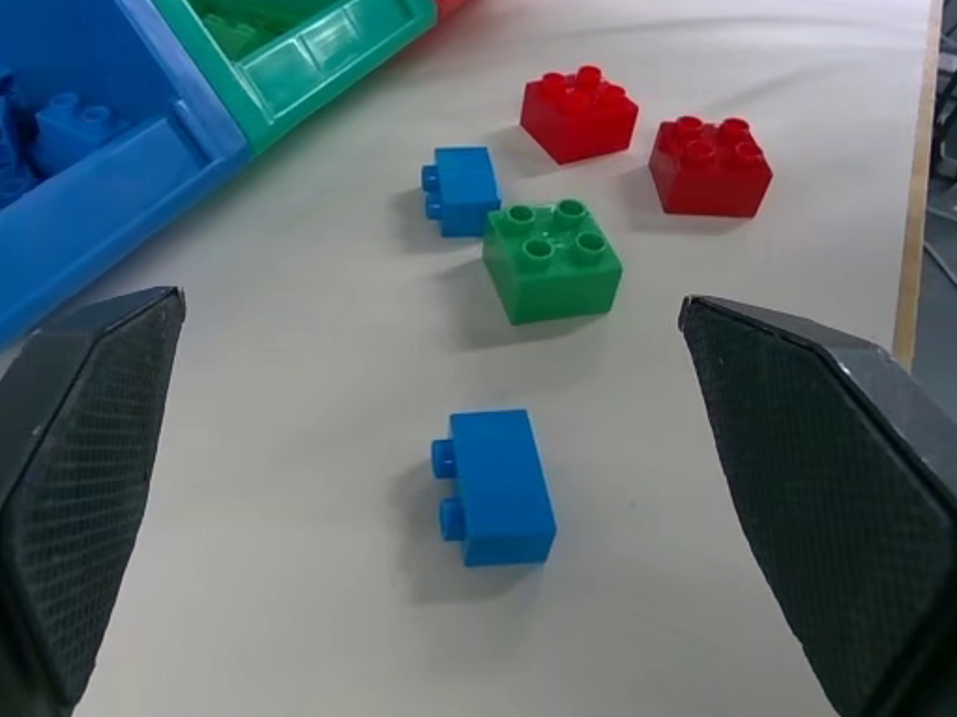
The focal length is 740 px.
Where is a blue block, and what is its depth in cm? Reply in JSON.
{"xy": [500, 521], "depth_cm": 16.0}
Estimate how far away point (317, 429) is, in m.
0.198
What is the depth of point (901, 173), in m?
0.278
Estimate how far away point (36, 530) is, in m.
0.061
